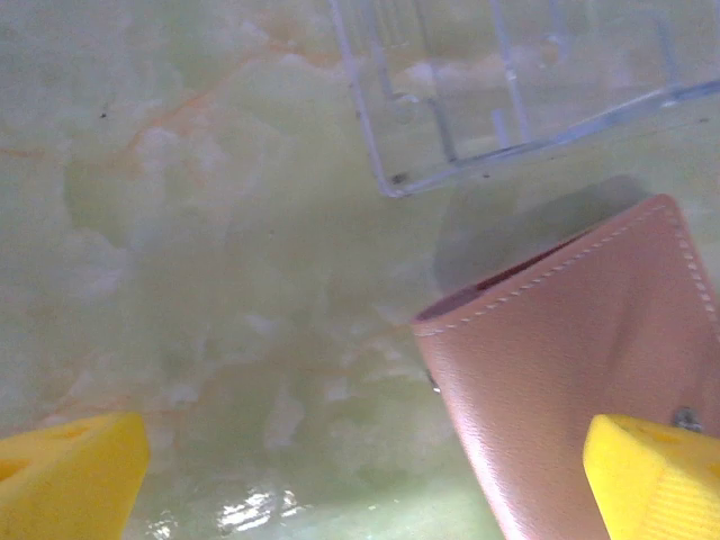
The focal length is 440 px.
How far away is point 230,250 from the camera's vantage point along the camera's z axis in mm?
102

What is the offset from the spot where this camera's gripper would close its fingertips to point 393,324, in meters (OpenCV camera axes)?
(0.007, -0.016, 0.014)

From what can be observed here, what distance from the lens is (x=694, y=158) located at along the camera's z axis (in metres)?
0.12

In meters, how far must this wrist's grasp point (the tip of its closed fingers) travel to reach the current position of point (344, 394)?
0.01

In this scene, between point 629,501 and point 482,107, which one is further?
point 482,107

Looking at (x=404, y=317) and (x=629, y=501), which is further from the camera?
(x=404, y=317)

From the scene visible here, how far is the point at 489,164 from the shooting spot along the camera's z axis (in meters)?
0.11

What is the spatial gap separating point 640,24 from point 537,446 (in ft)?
0.38

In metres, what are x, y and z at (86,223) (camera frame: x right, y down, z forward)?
(-0.060, -0.010, 0.096)

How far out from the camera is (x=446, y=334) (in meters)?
0.09

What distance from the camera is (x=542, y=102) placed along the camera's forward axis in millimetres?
115

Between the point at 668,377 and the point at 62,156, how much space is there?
14.9 centimetres

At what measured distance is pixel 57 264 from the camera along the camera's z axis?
0.312 ft

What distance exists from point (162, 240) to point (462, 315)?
2.70 inches

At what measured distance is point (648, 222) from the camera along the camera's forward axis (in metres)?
0.11

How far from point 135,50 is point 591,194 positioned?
0.12 meters

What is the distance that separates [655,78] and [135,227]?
14.0 cm

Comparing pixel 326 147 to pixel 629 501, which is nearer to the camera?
pixel 629 501

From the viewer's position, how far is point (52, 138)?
9.4cm

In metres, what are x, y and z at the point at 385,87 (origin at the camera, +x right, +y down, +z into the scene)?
(0.006, -0.044, 0.107)

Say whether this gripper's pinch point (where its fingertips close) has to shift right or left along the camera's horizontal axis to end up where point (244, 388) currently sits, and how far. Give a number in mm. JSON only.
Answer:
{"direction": "left", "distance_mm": 28}

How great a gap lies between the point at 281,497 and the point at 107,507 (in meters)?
0.04

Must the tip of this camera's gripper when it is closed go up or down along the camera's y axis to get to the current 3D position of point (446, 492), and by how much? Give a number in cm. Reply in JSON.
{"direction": "down", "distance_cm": 2.8}

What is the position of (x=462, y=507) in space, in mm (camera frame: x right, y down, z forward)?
(27, 62, 114)

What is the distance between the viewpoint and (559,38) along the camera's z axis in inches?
4.53
